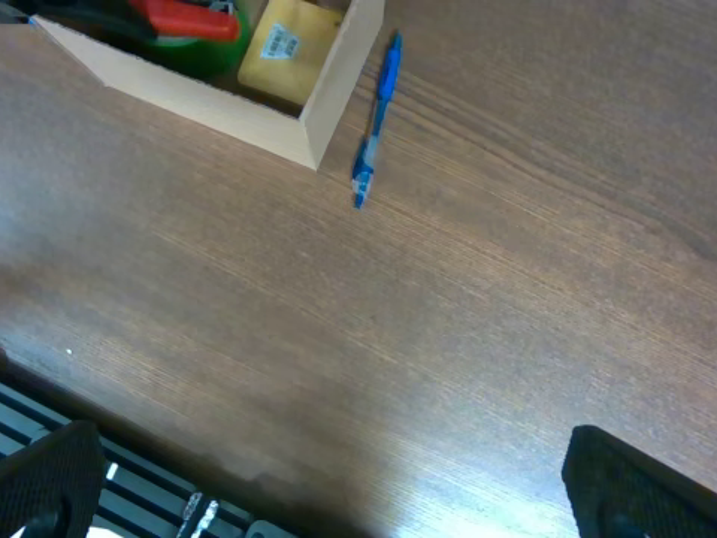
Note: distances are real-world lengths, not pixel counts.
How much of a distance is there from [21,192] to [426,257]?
1.098ft

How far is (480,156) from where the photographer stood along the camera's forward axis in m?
0.387

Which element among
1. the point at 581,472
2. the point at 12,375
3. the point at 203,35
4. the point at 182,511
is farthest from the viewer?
the point at 12,375

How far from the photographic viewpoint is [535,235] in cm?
38.3

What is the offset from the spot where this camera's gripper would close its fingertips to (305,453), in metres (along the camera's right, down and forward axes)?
(-0.036, 0.107, 0.276)

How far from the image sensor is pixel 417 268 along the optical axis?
381mm

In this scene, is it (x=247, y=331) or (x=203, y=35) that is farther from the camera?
(x=247, y=331)

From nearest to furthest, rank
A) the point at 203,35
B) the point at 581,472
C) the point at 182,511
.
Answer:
the point at 581,472 → the point at 203,35 → the point at 182,511

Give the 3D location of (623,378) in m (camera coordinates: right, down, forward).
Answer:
(0.201, 0.083, 0.376)

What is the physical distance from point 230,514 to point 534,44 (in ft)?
1.423

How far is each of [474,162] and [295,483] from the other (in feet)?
0.938

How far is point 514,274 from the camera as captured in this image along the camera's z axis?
1.250 ft

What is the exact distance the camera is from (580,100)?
1.283 ft

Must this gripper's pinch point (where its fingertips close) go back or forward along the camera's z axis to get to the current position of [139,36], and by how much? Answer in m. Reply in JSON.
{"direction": "forward", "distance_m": 0.180}

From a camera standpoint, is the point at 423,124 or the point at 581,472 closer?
the point at 581,472

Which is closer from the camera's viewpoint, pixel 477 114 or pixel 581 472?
pixel 581 472

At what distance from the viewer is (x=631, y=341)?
37.8 cm

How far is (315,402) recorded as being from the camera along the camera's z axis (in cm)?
37.4

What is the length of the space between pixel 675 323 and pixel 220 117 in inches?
14.79

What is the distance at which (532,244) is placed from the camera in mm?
383

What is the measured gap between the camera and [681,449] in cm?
37.3

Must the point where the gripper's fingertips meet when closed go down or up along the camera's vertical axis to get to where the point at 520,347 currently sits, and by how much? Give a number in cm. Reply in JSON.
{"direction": "down", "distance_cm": 2.5}

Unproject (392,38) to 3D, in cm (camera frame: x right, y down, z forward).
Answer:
(2.7, -18.8, 39.4)

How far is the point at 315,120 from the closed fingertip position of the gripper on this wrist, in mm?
261

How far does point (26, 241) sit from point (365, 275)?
278mm

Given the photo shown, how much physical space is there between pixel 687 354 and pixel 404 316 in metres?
0.217

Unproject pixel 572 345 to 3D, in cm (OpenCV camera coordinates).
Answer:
(16.4, 5.9, 37.7)
